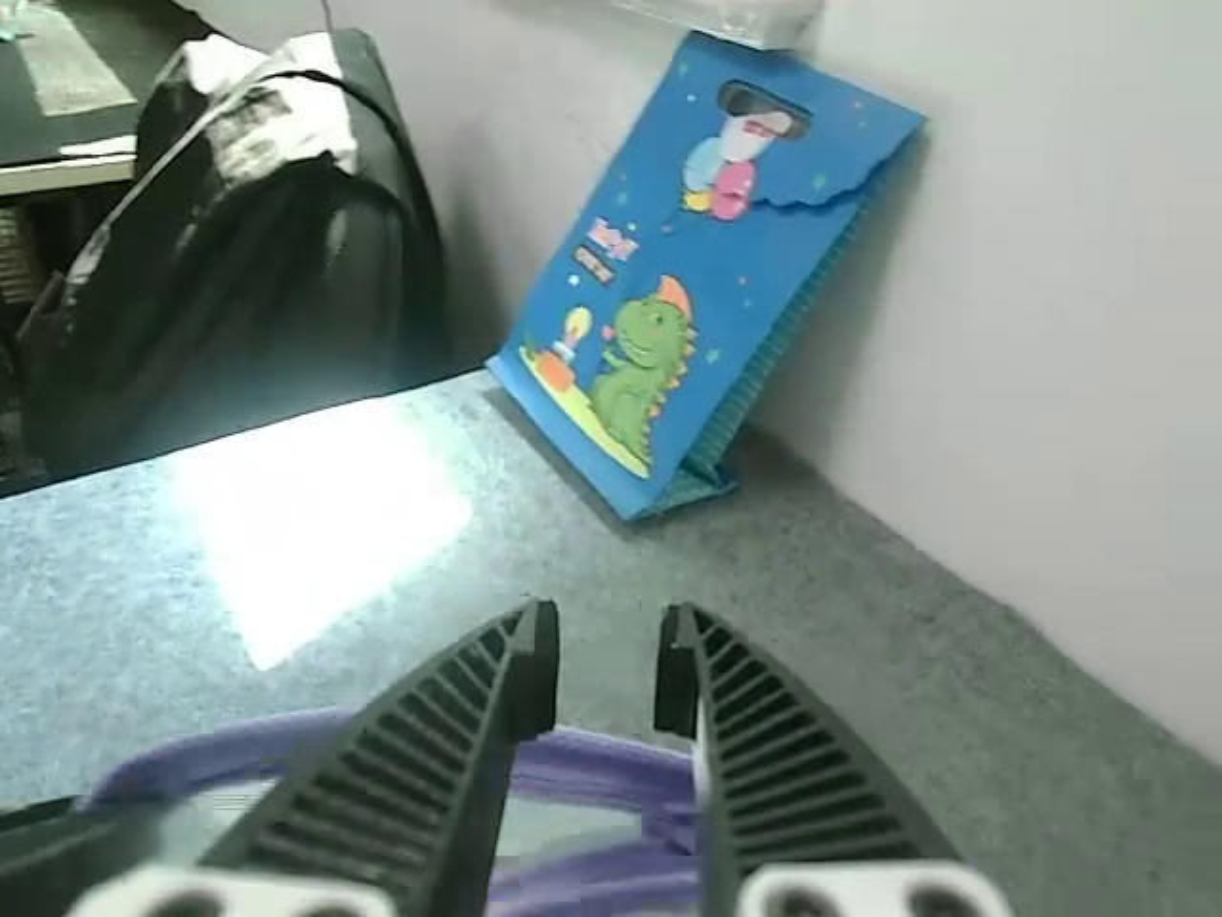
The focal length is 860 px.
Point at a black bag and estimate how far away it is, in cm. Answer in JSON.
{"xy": [231, 230], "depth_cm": 68.7}
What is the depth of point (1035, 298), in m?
0.419
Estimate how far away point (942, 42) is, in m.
0.420
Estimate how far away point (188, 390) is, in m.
0.773
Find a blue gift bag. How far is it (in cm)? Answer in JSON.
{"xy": [707, 268], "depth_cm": 50.2}
